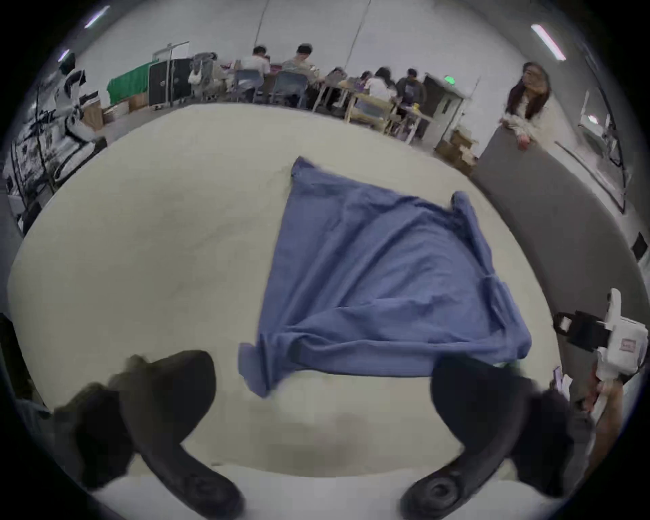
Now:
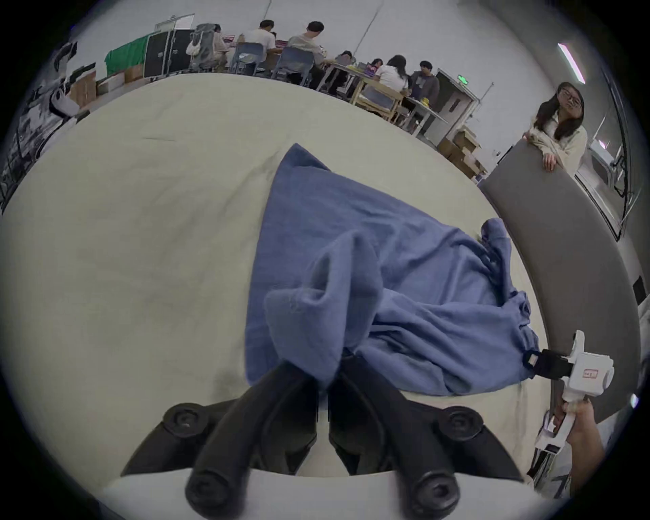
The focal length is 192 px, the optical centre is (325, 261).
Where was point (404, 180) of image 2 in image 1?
[385, 173]
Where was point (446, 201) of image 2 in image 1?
[424, 186]
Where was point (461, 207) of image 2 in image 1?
[439, 190]
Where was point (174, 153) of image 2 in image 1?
[226, 162]
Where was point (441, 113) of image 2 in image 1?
[434, 116]
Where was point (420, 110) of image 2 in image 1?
[412, 116]
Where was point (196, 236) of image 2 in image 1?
[256, 200]
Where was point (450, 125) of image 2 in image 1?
[445, 126]
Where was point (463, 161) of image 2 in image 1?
[462, 158]
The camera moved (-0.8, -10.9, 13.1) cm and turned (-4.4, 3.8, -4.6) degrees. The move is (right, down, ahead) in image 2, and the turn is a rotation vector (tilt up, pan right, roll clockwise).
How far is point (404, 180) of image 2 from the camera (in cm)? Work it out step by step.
Same point in image 1: (385, 173)
Lens distortion: too large to triangulate
Estimated depth ≈ 37.6 cm
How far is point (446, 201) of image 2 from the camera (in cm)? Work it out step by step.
Same point in image 1: (424, 186)
Lens distortion: too large to triangulate
Estimated depth ≈ 43.0 cm
